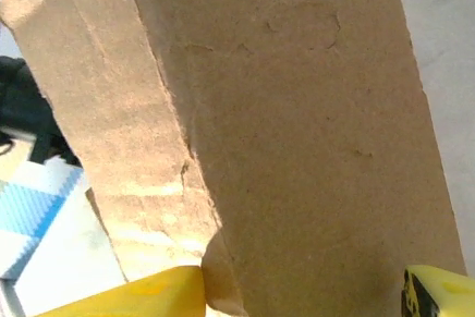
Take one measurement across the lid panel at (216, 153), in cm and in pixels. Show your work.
Physical span ~ 9.4 cm
Opposite edges: (90, 185), (426, 100)
Span in pixels = sqrt((426 - 90)**2 + (185 - 100)**2) = 347 px
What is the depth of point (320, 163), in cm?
9.1
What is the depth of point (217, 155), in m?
0.078
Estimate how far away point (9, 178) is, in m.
0.742
